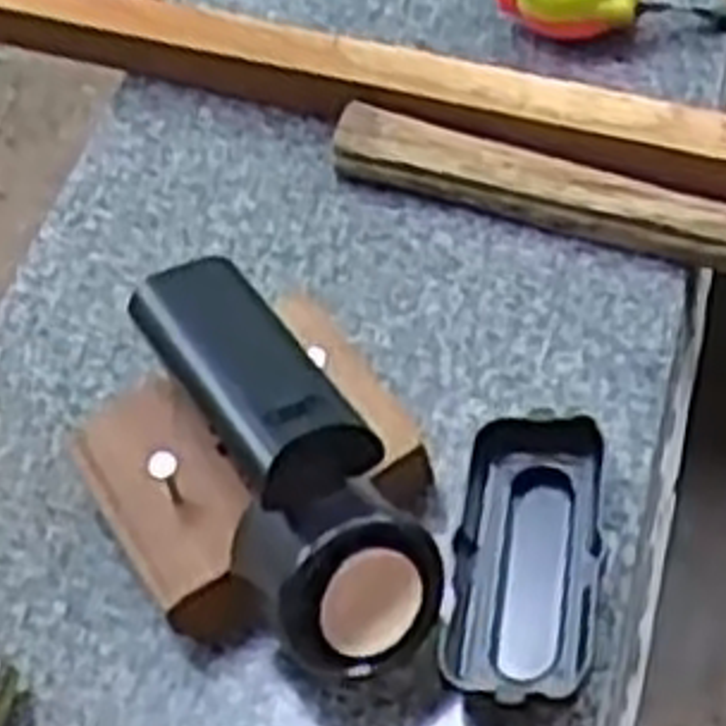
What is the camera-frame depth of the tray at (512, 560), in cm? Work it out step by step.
Edges: (543, 416), (510, 706)
Physical size parallel to the image plane ≈ 10.6 cm
Size in pixels = √((543 − 510)² + (706 − 416)²) = 292 px
Focal length ≈ 1530 px
Depth = focal length × physical size ÷ size in pixels = 1530 × 10.6 ÷ 292 = 55.5 cm
